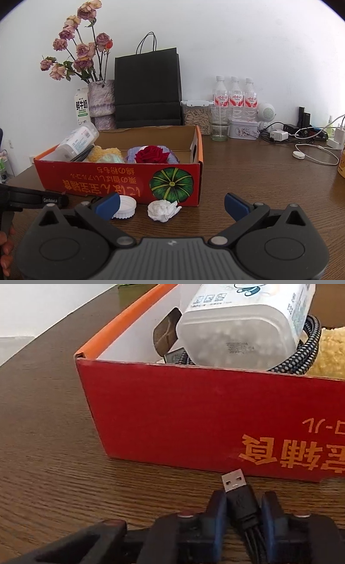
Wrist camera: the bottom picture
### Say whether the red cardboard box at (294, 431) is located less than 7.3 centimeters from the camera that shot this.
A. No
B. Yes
A

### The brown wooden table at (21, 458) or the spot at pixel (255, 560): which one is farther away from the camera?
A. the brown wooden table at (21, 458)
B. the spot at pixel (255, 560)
A

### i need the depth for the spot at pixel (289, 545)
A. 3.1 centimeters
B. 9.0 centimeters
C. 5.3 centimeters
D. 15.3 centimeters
B

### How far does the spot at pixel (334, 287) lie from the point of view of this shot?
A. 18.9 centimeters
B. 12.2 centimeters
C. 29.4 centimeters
C

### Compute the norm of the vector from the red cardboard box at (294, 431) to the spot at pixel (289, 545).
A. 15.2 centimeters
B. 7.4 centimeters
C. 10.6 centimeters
B

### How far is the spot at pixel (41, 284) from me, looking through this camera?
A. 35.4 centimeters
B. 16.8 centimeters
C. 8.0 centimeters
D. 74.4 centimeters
D

